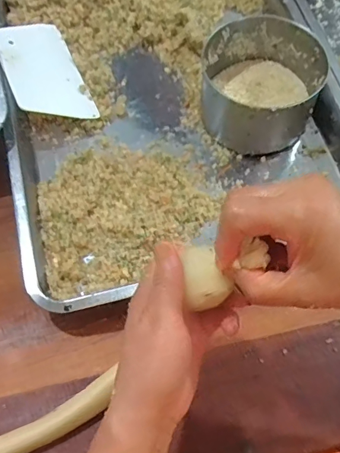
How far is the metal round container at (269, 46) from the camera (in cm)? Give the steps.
Endpoints: (264, 14), (264, 155)
True size ≈ 17.0 cm
Size in the image = 155 − 14 = 141 px
Focal length ≈ 430 px
Distance from the camera = focal length × true size / size in the image = 430 × 17.0 / 141 = 51.8 cm
